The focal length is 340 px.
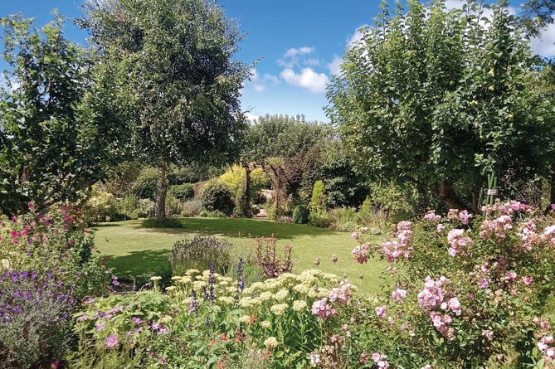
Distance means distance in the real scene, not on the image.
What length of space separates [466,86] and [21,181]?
640 cm

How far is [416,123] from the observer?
5043 millimetres

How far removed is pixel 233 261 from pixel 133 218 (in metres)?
11.7

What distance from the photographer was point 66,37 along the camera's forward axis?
490 centimetres

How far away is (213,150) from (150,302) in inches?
384

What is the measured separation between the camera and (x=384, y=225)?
463 inches

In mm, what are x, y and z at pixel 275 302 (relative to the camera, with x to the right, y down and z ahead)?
(-22, 1044, 2979)

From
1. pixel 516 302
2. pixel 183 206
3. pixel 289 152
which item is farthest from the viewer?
pixel 289 152

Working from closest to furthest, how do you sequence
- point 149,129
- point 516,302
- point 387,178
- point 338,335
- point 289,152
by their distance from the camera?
point 516,302, point 338,335, point 387,178, point 149,129, point 289,152

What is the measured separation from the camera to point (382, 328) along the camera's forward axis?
89.5 inches

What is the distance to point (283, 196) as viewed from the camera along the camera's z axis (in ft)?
57.4

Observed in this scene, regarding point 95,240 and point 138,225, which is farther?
point 138,225

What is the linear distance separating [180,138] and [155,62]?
101 inches

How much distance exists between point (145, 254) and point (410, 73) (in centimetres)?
691

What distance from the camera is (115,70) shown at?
6426 millimetres

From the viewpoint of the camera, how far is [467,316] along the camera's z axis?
1998 mm

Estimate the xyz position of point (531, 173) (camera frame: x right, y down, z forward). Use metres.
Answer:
(3.95, -0.17, 5.23)

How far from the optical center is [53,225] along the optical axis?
465 cm

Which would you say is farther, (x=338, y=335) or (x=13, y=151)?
(x=13, y=151)

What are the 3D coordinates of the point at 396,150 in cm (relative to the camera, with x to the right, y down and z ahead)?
(200, -57, 562)

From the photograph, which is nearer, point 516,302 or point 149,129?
point 516,302

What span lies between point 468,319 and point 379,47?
463 cm

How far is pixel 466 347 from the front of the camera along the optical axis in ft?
6.77
